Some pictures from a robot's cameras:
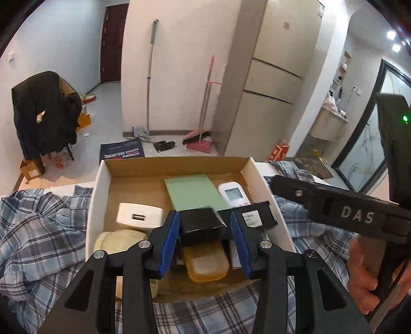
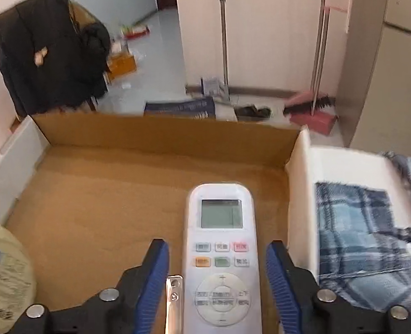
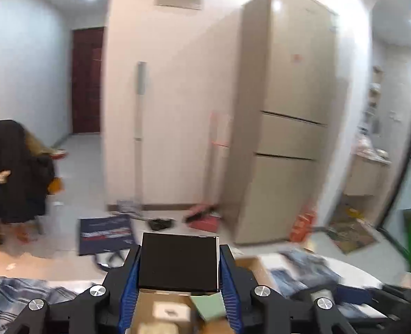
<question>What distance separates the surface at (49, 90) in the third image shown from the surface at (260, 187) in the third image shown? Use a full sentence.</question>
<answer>A straight line from the surface at (49, 90) in the third image shown to the surface at (260, 187) in the third image shown would be 326.6 cm long.</answer>
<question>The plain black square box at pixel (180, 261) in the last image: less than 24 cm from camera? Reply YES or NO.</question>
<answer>YES</answer>
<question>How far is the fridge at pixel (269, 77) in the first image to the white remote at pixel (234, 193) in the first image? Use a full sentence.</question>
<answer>The distance from the fridge at pixel (269, 77) in the first image to the white remote at pixel (234, 193) in the first image is 106.3 cm.</answer>
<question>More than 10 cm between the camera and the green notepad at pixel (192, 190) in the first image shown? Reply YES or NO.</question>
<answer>YES</answer>
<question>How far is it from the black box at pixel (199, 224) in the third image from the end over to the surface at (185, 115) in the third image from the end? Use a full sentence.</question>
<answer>The Euclidean distance from the black box at pixel (199, 224) in the third image from the end to the surface at (185, 115) in the third image from the end measures 152.8 cm.</answer>
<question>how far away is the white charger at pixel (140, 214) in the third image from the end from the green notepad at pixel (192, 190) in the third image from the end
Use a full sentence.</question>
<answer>distance from the green notepad at pixel (192, 190) in the third image from the end to the white charger at pixel (140, 214) in the third image from the end is roughly 9.7 cm</answer>
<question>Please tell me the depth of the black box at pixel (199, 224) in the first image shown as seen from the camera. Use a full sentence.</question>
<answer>Measured from the camera, the black box at pixel (199, 224) in the first image shown is 12.5 cm away.</answer>
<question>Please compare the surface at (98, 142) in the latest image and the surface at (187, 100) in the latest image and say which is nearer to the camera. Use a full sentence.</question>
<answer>Of the surface at (98, 142) in the latest image and the surface at (187, 100) in the latest image, the camera is closer to the surface at (187, 100) in the latest image.</answer>
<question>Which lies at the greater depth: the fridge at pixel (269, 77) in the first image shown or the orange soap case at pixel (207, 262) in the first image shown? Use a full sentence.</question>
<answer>Of the fridge at pixel (269, 77) in the first image shown and the orange soap case at pixel (207, 262) in the first image shown, the one with the larger depth is the fridge.</answer>
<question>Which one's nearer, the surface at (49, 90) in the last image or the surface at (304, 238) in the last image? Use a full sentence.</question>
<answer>Looking at the surface at (49, 90) in the last image and the surface at (304, 238) in the last image, the camera sits closer to the surface at (304, 238) in the last image.</answer>
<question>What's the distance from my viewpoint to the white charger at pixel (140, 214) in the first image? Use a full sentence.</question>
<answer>Relative to the camera, the white charger at pixel (140, 214) in the first image sits at a depth of 13.5 cm.</answer>
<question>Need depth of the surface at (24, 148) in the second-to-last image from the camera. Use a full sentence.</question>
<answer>The range from the camera to the surface at (24, 148) in the second-to-last image is 19.6 cm.</answer>
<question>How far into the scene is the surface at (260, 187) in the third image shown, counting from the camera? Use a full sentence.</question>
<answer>From the look of it, the surface at (260, 187) in the third image shown is 132.4 cm from the camera.</answer>
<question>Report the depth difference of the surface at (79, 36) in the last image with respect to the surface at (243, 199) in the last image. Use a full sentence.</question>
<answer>Compared with the surface at (243, 199) in the last image, the surface at (79, 36) in the last image is farther from the lens by 161.5 cm.</answer>
